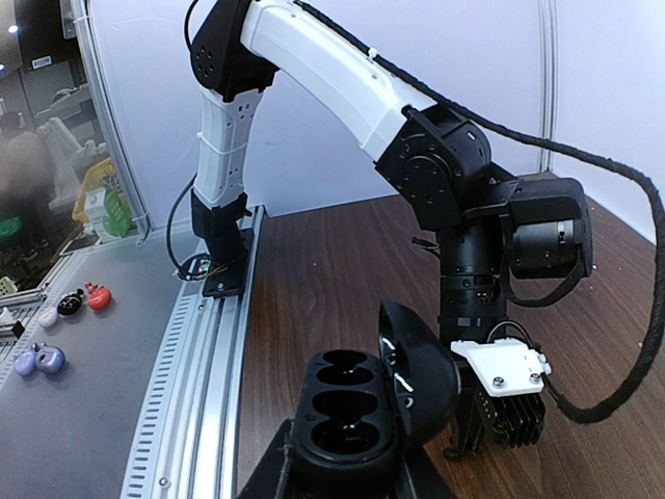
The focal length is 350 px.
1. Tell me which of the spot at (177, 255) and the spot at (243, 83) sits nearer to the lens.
The spot at (243, 83).
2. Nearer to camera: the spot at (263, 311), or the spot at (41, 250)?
The spot at (263, 311).
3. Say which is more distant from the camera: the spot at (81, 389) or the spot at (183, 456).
The spot at (81, 389).
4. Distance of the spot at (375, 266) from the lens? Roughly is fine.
54 centimeters.
